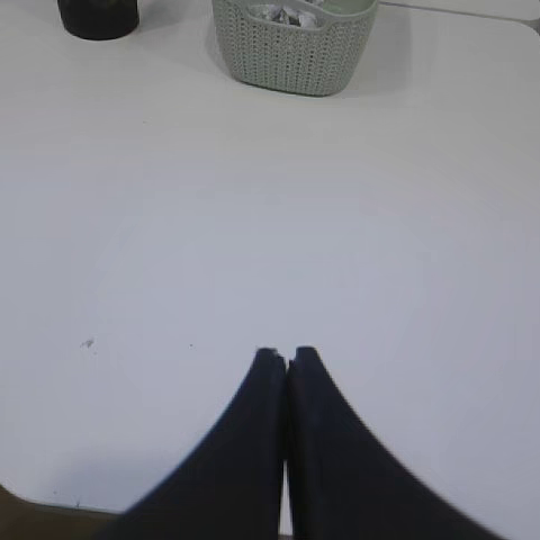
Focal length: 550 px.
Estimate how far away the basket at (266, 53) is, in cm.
51.6
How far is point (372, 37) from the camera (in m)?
0.62
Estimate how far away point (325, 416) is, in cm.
8.7
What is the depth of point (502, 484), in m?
0.32
